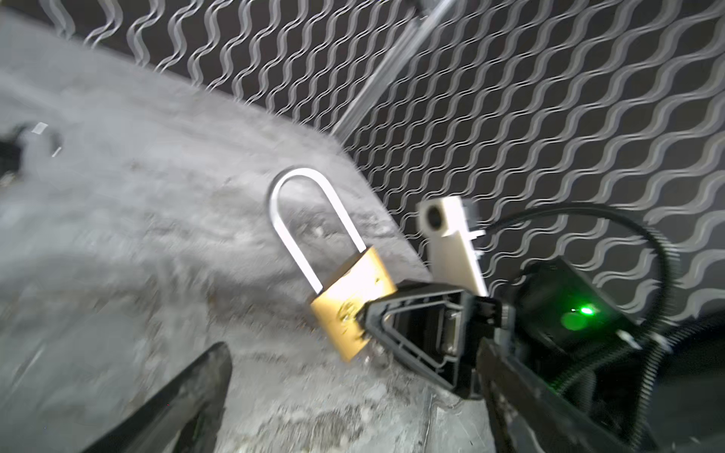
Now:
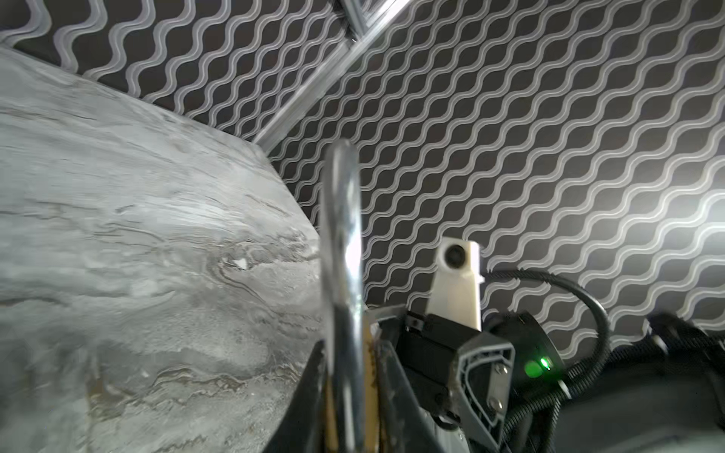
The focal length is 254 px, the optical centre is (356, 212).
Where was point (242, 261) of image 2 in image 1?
[319, 229]
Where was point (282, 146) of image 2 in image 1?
[355, 135]
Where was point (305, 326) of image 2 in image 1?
hidden
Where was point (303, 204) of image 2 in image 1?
[375, 189]
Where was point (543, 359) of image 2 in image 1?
moved
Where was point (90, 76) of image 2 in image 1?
[209, 86]
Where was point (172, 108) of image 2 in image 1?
[265, 107]
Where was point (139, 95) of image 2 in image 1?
[242, 98]
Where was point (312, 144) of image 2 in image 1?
[382, 130]
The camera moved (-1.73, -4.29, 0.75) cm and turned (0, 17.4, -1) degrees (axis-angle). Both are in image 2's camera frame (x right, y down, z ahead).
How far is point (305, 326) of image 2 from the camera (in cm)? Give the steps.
Same point in image 1: hidden, so can't triangulate
Depth ≈ 39.3 cm
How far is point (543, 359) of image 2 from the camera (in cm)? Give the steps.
Same point in image 1: it moved, so can't triangulate
Depth ≈ 24.0 cm
